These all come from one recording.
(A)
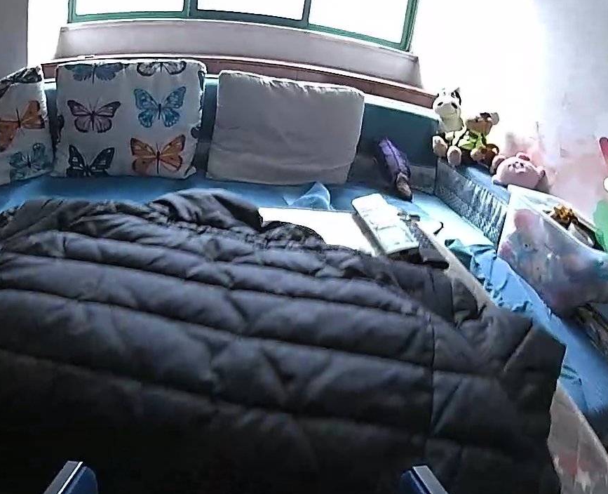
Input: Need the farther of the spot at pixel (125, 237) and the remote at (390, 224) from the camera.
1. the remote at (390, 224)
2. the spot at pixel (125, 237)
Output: 1. the remote at (390, 224)
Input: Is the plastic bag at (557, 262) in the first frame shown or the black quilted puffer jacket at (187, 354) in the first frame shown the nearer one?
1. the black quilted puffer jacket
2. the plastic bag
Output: 1. the black quilted puffer jacket
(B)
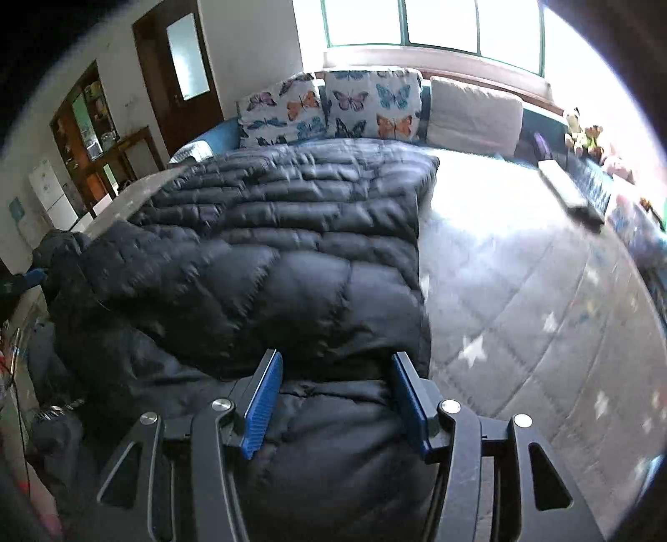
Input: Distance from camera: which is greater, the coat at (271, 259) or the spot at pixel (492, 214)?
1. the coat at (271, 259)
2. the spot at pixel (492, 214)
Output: 2. the spot at pixel (492, 214)
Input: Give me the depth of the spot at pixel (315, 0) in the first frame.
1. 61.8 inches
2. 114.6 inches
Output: 2. 114.6 inches
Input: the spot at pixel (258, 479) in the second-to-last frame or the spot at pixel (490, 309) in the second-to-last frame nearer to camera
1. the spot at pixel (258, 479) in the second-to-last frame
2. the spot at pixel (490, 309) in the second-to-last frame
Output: 1. the spot at pixel (258, 479) in the second-to-last frame
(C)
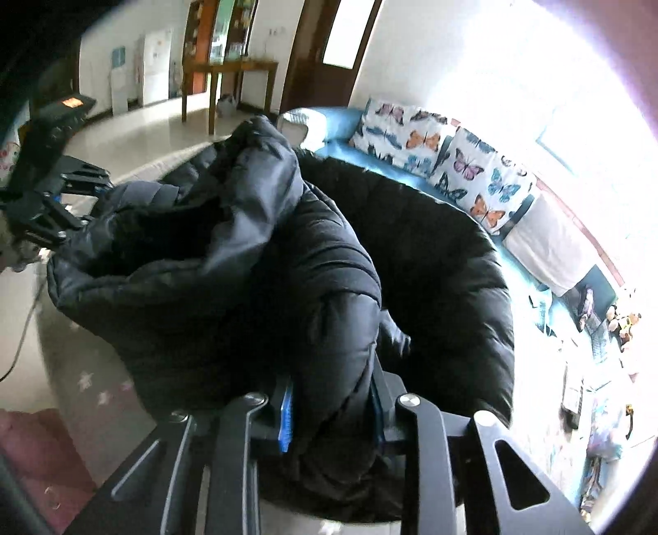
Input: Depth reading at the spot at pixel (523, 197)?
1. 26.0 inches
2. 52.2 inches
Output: 2. 52.2 inches
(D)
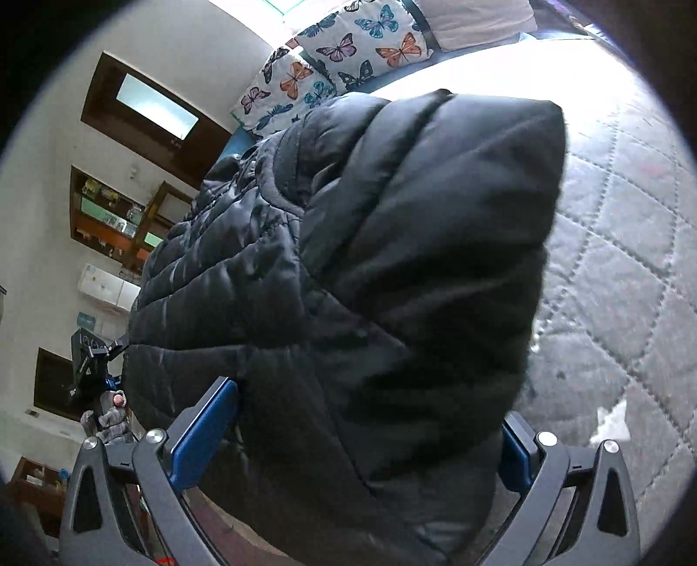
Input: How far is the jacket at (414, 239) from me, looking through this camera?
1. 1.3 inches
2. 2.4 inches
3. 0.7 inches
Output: 2. 2.4 inches
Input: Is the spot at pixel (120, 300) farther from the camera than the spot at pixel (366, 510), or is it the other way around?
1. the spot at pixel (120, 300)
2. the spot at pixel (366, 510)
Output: 1. the spot at pixel (120, 300)
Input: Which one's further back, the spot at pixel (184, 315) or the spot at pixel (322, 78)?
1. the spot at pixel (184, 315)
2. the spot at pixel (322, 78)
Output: 2. the spot at pixel (322, 78)
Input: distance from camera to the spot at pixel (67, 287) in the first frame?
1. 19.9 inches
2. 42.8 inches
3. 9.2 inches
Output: 3. 9.2 inches
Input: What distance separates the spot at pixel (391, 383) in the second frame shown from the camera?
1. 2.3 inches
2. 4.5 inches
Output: 2. 4.5 inches
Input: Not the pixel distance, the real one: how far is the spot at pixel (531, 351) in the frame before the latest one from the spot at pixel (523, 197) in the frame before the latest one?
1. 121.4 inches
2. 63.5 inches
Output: 2. 63.5 inches
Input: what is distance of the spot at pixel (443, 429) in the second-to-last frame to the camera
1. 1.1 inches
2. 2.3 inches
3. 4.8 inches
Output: 2. 2.3 inches
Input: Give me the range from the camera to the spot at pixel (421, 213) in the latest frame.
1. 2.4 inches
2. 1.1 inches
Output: 1. 2.4 inches
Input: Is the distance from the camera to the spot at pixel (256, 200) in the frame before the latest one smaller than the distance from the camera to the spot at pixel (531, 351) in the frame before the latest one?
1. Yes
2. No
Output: 1. Yes
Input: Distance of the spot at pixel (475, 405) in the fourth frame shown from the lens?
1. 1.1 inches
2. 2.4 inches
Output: 2. 2.4 inches
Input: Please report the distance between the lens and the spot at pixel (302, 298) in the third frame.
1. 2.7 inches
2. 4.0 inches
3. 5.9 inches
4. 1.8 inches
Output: 2. 4.0 inches
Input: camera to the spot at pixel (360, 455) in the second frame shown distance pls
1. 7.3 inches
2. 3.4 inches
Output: 2. 3.4 inches
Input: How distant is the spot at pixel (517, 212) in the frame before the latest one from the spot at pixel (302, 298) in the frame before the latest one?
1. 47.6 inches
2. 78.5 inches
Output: 2. 78.5 inches
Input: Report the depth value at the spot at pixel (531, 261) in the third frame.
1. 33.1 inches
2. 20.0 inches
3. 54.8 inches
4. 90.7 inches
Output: 3. 54.8 inches
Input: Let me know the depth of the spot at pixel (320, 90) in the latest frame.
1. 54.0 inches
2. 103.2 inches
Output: 1. 54.0 inches
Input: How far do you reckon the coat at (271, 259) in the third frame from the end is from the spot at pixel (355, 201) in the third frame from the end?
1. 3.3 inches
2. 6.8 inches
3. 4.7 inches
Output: 3. 4.7 inches
